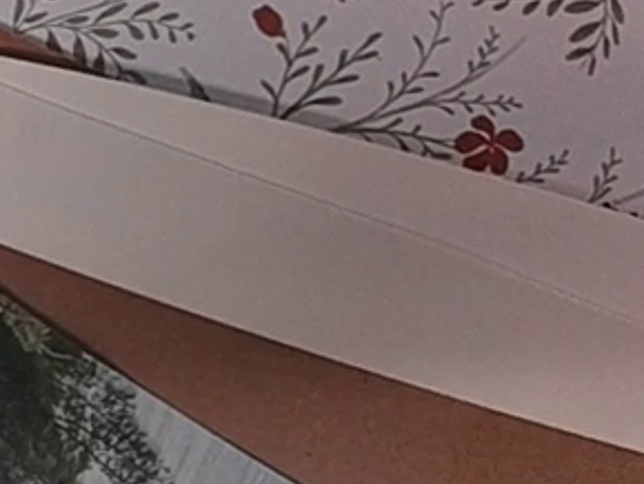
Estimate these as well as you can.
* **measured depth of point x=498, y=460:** 16.3 centimeters
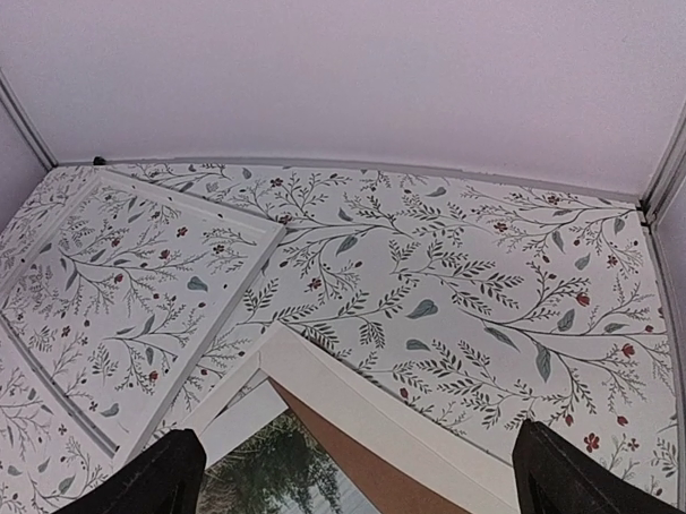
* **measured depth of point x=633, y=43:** 28.8 centimeters
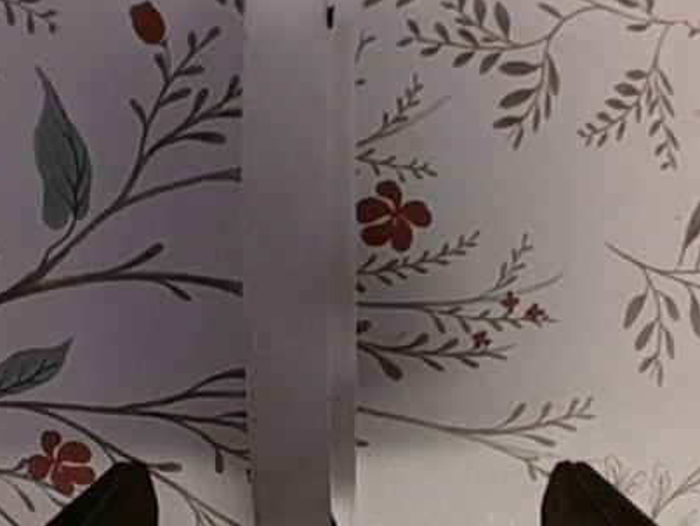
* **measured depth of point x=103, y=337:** 11.4 centimeters
